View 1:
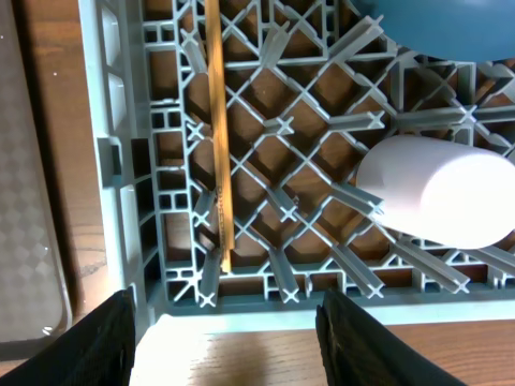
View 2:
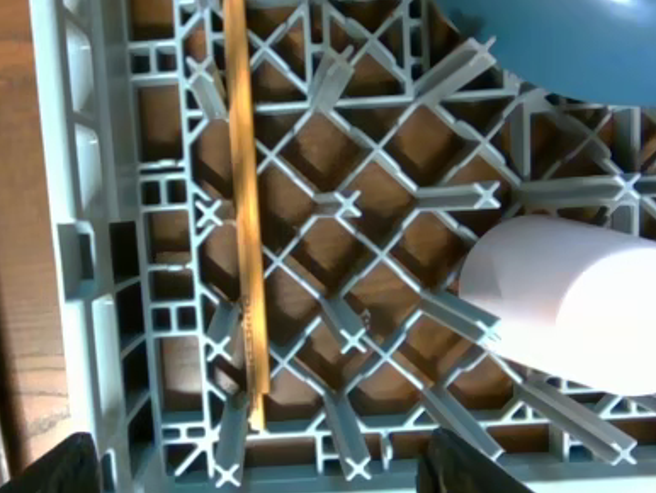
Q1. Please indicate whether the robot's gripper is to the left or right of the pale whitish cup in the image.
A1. left

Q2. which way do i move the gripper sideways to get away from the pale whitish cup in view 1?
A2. left

